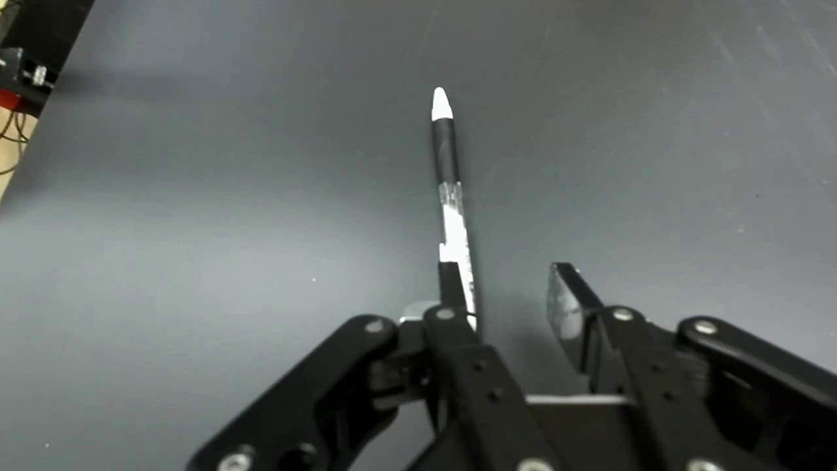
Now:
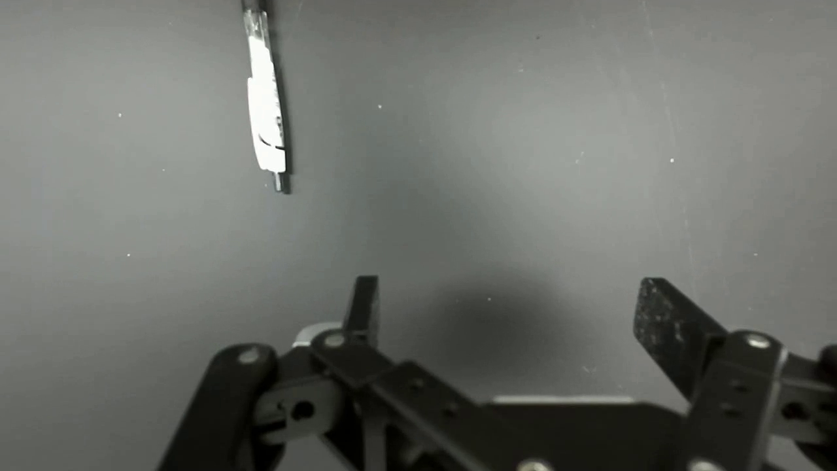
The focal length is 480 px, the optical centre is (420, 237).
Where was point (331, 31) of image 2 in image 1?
[524, 197]
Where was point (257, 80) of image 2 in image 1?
[450, 246]
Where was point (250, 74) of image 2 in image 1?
[443, 240]
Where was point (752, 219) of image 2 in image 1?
out of view
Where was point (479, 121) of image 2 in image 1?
[698, 286]
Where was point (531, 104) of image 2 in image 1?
[762, 267]
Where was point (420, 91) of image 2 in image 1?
[625, 255]
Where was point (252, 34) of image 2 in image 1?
[447, 203]
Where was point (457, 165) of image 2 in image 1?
hidden
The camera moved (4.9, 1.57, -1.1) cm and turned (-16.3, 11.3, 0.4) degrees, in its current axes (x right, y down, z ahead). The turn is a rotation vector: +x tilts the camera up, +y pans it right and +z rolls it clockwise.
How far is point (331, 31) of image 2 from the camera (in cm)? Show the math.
Match in image 1: (524, 197)
Lens distortion: small
Without the rotation = (524, 197) rotated by (16.3, -11.3, -0.4) degrees = (430, 54)
Shift in x = 430 - 331 = 99 px
Pixels from centre = 430 - 420 = 10 px
Depth = (focal length × move right - pixels from centre × move ahead) / shift = (480 × 4.9 - 10 × (-1.1)) / 99 = (2352 - (-11)) / 99 = 2363 / 99 = 23.9 cm
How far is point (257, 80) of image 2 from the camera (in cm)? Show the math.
Match in image 1: (450, 246)
Lens distortion: small
Without the rotation = (450, 246) rotated by (16.3, -11.3, -0.4) degrees = (353, 106)
Shift in x = 353 - 257 = 96 px
Pixels from centre = 353 - 420 = -67 px
Depth = (focal length × move right - pixels from centre × move ahead) / shift = (480 × 4.9 - (-67) × (-1.1)) / 96 = (2352 - 73.7) / 96 = 2278.3 / 96 = 23.7 cm
